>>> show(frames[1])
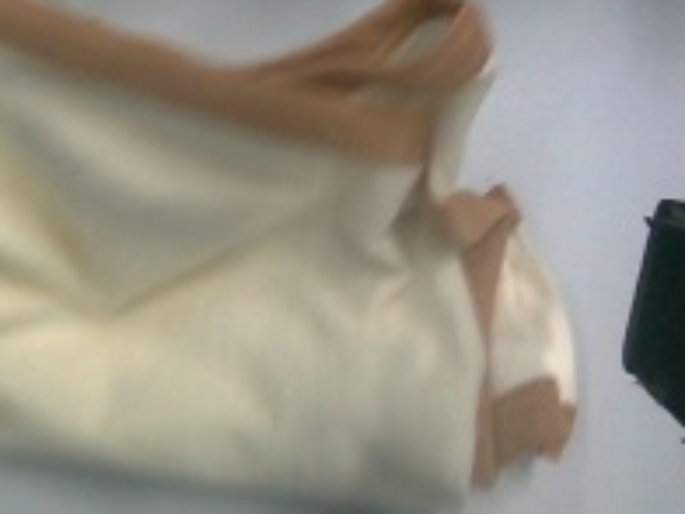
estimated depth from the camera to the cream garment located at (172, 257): 17.8 cm
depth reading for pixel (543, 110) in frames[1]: 22.1 cm
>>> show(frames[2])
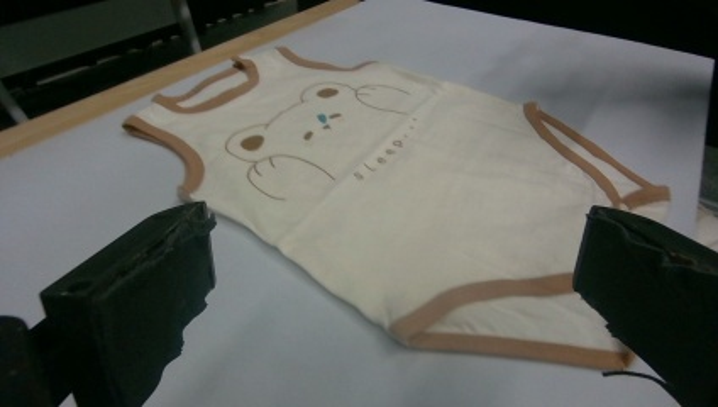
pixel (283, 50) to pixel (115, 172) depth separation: 15.7 cm
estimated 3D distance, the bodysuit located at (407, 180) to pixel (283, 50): 28.2 cm
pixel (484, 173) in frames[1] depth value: 21.2 cm
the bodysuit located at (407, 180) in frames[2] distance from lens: 29.6 cm
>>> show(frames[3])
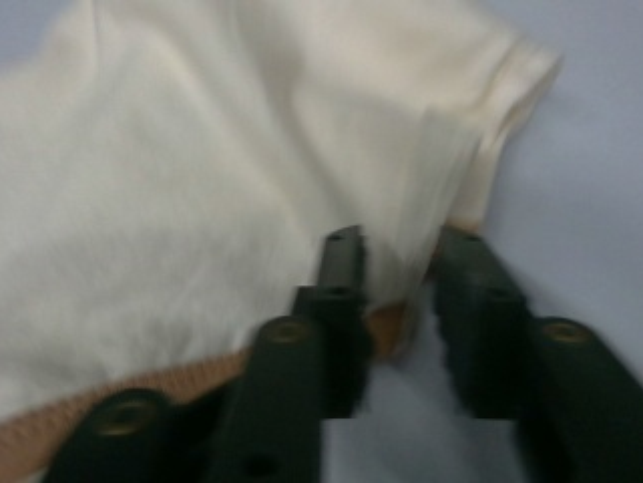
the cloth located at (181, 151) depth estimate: 13.3 cm
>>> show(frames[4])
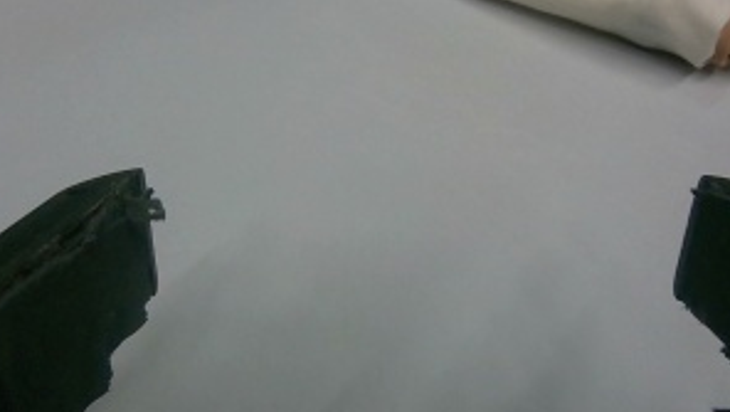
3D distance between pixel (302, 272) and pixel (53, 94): 13.1 cm
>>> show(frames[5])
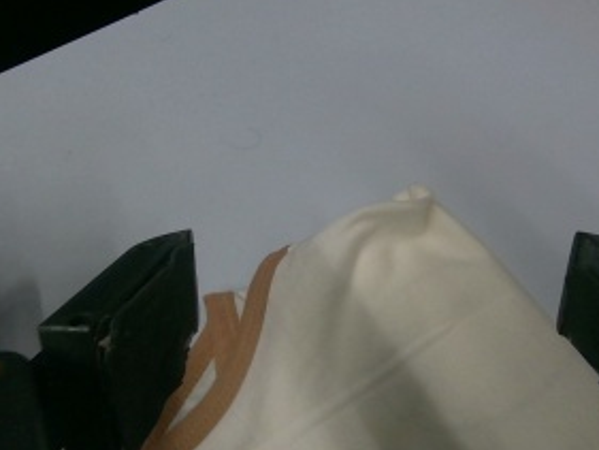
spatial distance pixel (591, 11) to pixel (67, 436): 30.1 cm
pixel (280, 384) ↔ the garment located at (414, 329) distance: 5.4 cm
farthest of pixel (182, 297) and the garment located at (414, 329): the garment located at (414, 329)
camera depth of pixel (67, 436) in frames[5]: 6.6 cm
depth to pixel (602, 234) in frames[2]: 7.8 cm
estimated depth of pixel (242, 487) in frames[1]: 17.5 cm
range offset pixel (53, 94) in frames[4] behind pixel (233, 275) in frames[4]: 4.9 cm
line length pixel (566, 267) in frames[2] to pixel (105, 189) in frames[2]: 34.7 cm
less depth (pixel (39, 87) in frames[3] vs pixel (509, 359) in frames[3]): pixel (509, 359) in frames[3]
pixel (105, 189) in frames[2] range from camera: 29.6 cm
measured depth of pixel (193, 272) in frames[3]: 11.2 cm
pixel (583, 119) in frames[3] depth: 12.8 cm
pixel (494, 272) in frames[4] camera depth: 16.0 cm
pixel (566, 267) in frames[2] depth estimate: 23.2 cm
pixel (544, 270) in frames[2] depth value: 23.1 cm
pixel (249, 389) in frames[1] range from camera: 17.4 cm
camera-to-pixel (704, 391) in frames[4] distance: 13.9 cm
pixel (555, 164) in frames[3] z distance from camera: 12.3 cm
